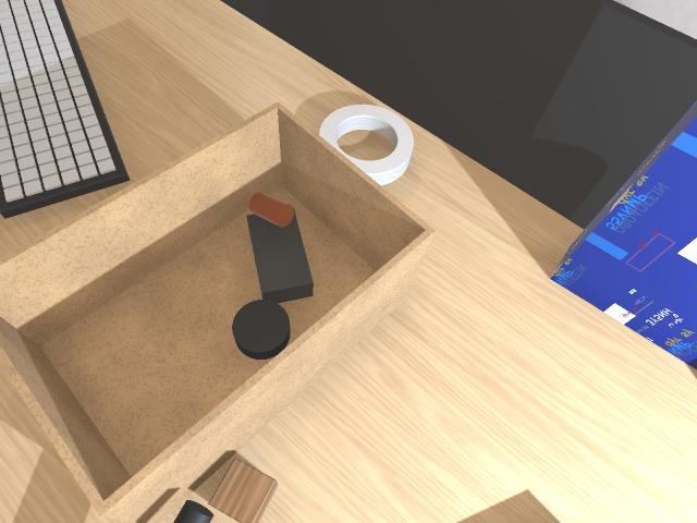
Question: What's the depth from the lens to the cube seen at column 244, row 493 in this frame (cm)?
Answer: 36.0 cm.

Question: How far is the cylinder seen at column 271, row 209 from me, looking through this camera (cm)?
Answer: 46.5 cm.

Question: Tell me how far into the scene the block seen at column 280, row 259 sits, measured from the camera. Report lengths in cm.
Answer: 47.3 cm.

